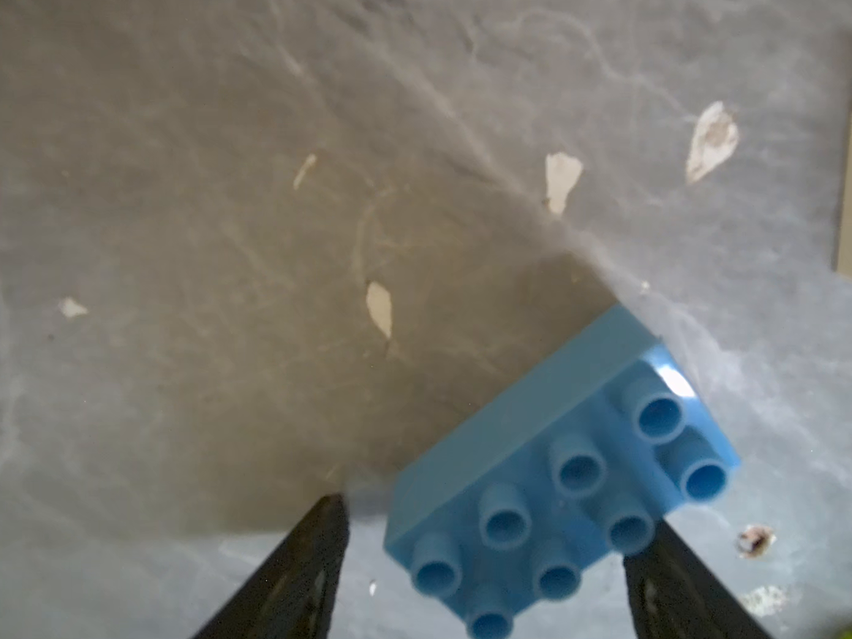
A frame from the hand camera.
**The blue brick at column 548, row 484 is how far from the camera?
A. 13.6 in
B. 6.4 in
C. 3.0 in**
C

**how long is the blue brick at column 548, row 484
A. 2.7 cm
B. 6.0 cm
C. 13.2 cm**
B

